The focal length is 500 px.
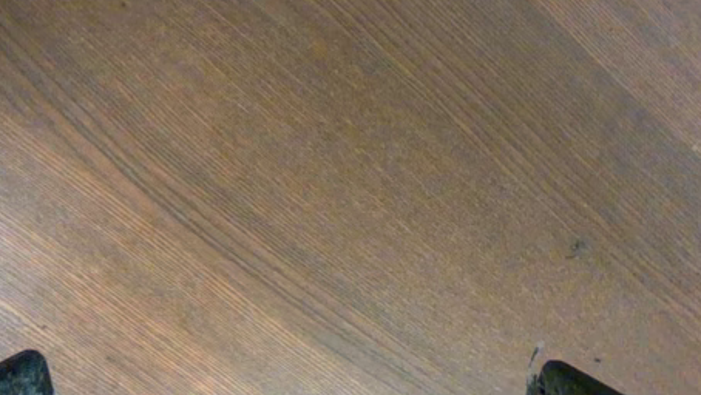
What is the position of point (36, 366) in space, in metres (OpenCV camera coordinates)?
(-0.056, 0.030, 0.083)

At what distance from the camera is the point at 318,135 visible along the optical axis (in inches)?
13.12

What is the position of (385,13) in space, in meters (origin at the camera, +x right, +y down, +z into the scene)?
(0.023, -0.124, 0.341)

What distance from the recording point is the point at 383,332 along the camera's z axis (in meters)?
0.347

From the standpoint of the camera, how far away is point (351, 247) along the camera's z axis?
340mm

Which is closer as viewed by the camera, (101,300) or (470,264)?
(101,300)

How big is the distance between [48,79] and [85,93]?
23mm

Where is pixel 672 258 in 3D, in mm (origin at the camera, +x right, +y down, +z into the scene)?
(240, 46, 396)

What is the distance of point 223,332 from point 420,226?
151 millimetres

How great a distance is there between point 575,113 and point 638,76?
58mm

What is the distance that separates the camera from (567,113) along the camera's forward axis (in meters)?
0.373

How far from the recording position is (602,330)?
38.5cm

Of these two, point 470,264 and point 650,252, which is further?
point 650,252

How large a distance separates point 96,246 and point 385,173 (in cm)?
19.4

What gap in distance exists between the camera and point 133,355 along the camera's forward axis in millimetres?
310

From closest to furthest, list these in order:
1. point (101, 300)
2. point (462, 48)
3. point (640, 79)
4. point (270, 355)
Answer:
point (101, 300)
point (270, 355)
point (462, 48)
point (640, 79)

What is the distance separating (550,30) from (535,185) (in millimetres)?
111

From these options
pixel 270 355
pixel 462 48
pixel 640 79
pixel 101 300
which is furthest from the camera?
pixel 640 79

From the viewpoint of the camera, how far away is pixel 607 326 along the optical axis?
38.6 centimetres

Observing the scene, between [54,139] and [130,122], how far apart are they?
0.155 feet

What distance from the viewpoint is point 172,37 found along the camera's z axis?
0.310 meters

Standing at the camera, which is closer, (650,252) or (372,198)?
(372,198)

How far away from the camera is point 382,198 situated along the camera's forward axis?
34.4 cm
